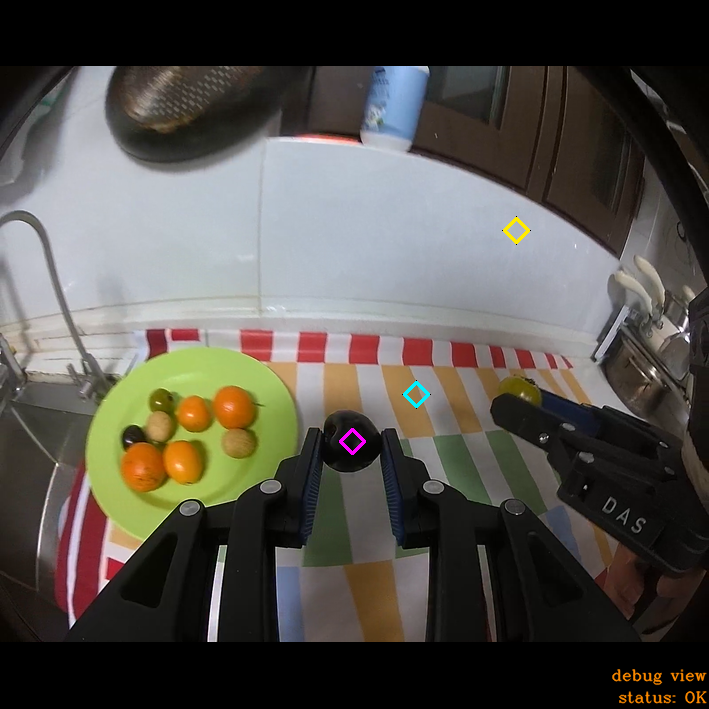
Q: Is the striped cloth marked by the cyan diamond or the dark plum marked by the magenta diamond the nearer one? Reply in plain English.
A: the dark plum
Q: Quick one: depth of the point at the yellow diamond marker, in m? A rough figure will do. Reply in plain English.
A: The camera is 0.28 meters from the point at the yellow diamond marker.
